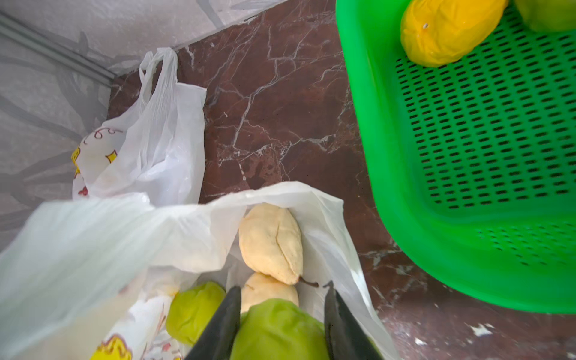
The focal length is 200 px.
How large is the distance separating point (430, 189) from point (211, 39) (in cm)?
42.1

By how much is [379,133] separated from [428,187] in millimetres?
105

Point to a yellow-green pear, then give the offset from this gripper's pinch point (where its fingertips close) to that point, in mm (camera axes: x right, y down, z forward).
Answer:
(192, 312), offset (-102, 90, 137)

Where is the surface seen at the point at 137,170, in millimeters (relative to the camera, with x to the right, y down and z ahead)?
(-256, -18, 359)

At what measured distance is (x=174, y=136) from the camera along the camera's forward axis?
330 mm

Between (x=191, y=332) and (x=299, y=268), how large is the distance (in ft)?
0.474

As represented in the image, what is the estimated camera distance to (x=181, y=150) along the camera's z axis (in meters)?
0.318

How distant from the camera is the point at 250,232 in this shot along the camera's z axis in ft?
0.707

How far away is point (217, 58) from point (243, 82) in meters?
0.084

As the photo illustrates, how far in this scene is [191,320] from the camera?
230mm

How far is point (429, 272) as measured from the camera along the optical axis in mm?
123

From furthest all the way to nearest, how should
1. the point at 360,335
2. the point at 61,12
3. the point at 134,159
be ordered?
the point at 61,12 > the point at 134,159 > the point at 360,335

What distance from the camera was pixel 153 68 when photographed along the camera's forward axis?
0.407 meters

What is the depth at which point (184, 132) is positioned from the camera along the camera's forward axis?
0.312m

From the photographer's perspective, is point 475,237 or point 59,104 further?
point 59,104

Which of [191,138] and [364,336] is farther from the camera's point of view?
[191,138]

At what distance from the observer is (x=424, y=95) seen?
8.38 inches

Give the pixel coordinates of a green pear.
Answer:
(280, 331)

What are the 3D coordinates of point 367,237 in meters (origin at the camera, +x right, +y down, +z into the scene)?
(0.095, 0.058, 0.223)

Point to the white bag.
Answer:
(192,231)
